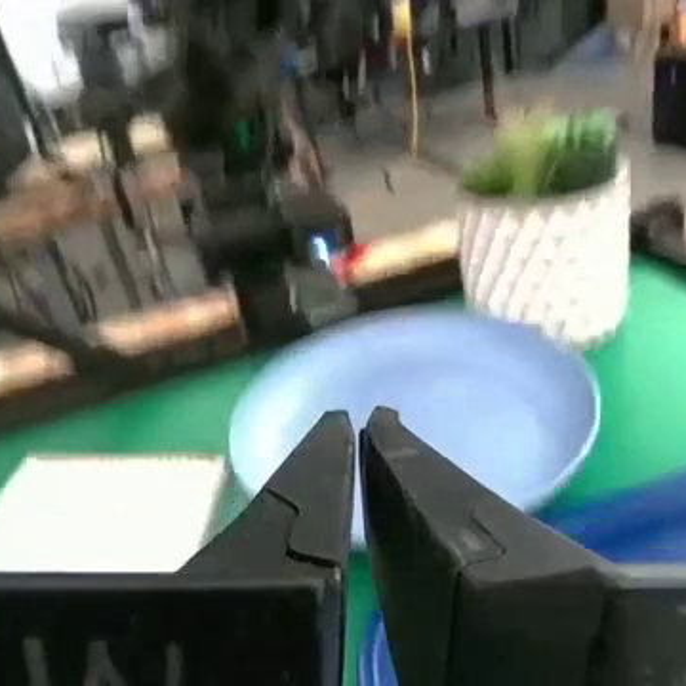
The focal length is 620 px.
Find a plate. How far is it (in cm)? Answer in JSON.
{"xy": [425, 412], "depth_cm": 45.6}
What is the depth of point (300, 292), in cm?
61.0
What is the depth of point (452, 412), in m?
0.449
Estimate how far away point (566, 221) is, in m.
0.437
